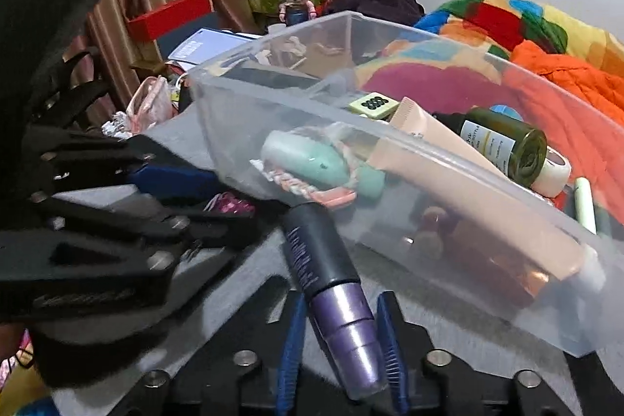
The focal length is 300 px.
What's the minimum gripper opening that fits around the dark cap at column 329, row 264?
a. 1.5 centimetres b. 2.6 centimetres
b.

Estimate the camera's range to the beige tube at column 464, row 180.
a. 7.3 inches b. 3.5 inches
b.

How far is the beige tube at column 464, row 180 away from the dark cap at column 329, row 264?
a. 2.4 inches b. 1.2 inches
a.

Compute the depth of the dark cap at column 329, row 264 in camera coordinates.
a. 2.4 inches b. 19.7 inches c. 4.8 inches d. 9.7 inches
c.

